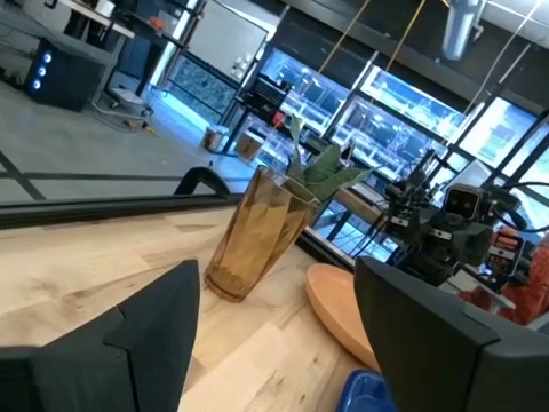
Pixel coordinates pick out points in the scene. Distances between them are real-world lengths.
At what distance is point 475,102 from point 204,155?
3.192 m

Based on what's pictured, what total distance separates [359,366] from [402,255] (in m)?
0.263

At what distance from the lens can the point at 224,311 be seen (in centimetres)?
43.3

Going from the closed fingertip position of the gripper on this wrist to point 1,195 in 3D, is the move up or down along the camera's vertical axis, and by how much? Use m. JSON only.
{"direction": "up", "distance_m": 0.075}

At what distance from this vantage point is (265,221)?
1.381 ft

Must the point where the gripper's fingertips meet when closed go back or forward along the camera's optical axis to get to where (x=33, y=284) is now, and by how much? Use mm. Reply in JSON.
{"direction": "forward", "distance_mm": 188}

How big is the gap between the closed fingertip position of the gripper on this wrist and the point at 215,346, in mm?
294

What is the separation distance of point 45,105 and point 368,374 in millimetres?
3535

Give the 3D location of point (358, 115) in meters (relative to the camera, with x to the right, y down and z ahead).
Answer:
(1.004, -1.100, 4.601)

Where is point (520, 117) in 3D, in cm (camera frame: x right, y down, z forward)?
(269.3, -97.3, 430.3)

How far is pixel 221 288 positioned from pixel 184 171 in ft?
11.136

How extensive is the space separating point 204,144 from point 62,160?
2573mm

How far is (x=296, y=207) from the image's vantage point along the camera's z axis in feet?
1.366

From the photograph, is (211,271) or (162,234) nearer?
(211,271)

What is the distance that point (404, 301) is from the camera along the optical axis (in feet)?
0.267

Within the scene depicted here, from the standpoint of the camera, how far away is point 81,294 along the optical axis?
32.0 centimetres

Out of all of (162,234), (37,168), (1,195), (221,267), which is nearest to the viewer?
(221,267)

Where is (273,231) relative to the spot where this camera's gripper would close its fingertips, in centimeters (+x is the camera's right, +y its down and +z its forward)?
(-0.2, 0.9, 31.6)

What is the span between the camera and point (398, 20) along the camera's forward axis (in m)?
4.437

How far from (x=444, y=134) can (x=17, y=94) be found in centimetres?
439.9

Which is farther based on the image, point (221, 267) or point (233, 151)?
point (233, 151)

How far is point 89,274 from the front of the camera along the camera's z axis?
350mm

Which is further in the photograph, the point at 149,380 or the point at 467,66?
the point at 467,66

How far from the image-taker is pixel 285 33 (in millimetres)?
4715

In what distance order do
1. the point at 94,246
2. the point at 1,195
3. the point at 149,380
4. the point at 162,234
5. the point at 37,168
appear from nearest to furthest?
the point at 149,380 < the point at 94,246 < the point at 162,234 < the point at 1,195 < the point at 37,168

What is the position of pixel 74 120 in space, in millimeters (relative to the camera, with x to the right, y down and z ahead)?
(-1798, -768, 3181)

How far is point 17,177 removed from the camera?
1935mm
